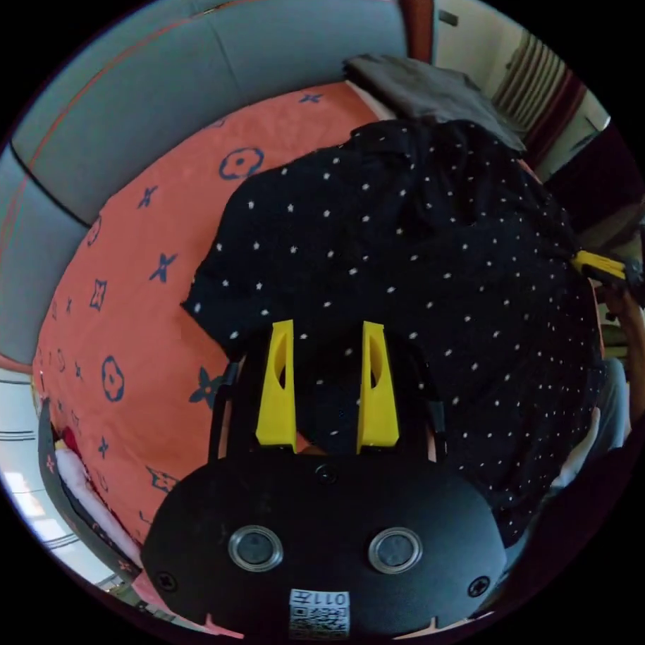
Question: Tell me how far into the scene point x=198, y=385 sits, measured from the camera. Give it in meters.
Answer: 0.209

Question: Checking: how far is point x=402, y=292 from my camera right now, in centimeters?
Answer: 20.7

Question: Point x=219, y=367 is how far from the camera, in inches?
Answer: 8.4

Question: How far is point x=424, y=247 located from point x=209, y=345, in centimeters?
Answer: 28.3

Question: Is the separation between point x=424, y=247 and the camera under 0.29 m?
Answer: yes

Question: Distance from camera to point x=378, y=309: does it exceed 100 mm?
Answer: yes

